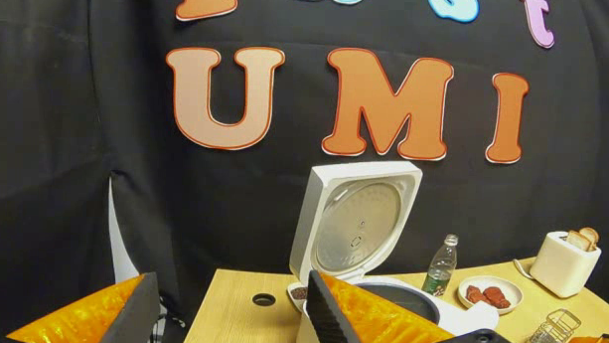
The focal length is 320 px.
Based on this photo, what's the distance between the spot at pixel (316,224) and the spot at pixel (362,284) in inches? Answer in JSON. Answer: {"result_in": 9}
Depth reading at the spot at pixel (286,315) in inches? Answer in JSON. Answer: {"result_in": 27}
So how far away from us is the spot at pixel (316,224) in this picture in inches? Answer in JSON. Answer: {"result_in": 18}
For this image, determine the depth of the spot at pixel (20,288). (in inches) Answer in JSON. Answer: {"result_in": 17}
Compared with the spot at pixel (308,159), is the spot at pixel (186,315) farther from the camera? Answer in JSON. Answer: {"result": true}
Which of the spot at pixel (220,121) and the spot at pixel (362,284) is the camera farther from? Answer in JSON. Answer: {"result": "spot at pixel (220,121)"}
